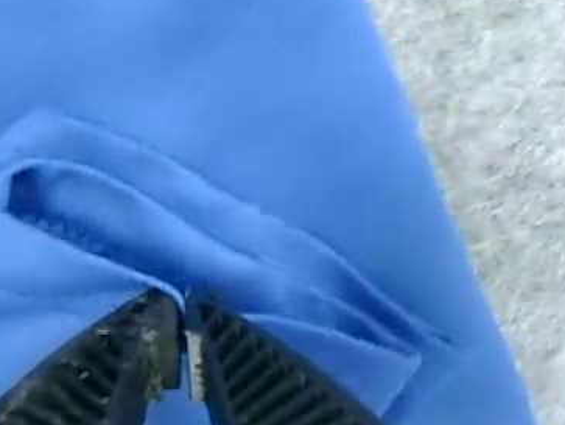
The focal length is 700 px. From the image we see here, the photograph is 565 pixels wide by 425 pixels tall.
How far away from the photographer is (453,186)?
16.5 centimetres

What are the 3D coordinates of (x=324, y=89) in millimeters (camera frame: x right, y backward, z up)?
(8, -142, 24)

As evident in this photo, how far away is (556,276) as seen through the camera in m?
0.182

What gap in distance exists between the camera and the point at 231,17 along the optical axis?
13.3 centimetres

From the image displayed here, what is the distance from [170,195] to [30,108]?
0.031m

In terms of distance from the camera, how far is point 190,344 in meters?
0.125

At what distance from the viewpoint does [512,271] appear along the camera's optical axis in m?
0.178

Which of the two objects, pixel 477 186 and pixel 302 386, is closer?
pixel 302 386

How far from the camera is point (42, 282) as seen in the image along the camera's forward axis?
135 millimetres

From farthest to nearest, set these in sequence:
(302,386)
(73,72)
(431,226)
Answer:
(431,226) > (73,72) > (302,386)

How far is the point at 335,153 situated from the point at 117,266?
50mm

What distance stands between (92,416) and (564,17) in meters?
0.129

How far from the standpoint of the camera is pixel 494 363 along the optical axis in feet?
0.552

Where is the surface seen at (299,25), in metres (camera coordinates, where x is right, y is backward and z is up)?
(0.003, -0.137, 0.036)

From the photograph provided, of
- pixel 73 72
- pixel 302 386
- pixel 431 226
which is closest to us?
pixel 302 386

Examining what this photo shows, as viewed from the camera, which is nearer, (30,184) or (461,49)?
(30,184)

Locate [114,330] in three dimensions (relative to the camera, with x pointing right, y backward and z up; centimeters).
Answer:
(-2.9, -11.9, -2.0)

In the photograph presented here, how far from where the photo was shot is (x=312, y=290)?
0.151 meters

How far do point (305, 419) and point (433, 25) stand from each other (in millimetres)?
91

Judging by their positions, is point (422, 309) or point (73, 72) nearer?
point (73, 72)

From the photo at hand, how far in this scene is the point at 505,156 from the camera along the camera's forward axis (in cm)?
16.7

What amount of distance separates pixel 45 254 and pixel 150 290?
21mm

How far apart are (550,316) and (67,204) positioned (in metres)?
0.124
